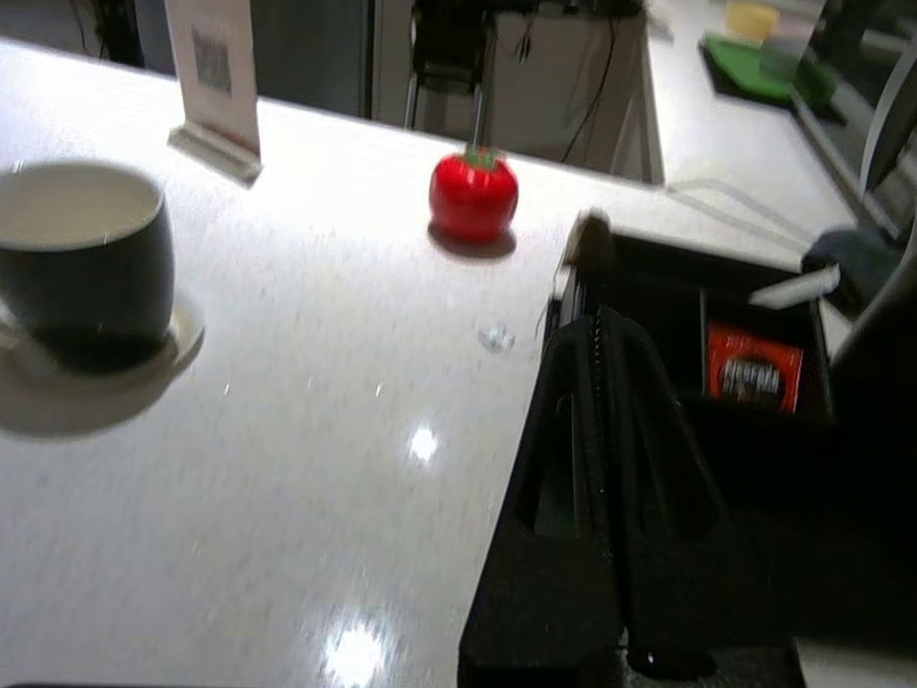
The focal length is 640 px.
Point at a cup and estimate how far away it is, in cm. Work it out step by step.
Position in the image: (85, 286)
Opposite edges: (13, 315), (149, 178)
Size in the image = √((149 - 13)² + (315 - 178)²) = 193 px
Real size ≈ 10.1 cm
Distance = focal length × real size / size in the image = 640 × 10.1 / 193 = 33.5 cm
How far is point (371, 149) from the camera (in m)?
0.644
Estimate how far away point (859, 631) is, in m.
0.329
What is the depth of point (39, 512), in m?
0.307
